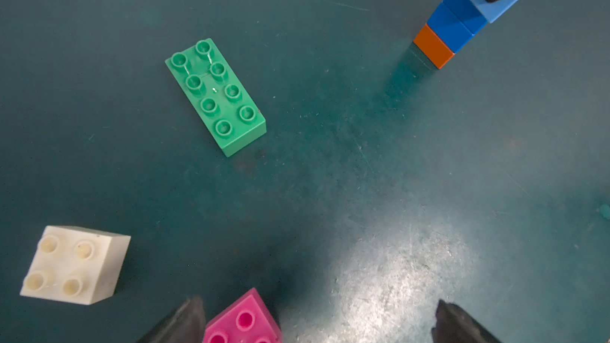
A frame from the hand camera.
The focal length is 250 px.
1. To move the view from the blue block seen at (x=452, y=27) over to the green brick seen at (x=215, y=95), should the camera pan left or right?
Left.
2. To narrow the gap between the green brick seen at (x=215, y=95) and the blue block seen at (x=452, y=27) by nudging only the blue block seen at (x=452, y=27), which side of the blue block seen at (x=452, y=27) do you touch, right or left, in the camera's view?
Right.
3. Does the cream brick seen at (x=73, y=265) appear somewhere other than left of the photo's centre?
No.
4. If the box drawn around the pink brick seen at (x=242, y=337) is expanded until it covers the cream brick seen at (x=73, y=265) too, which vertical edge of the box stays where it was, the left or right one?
Right.
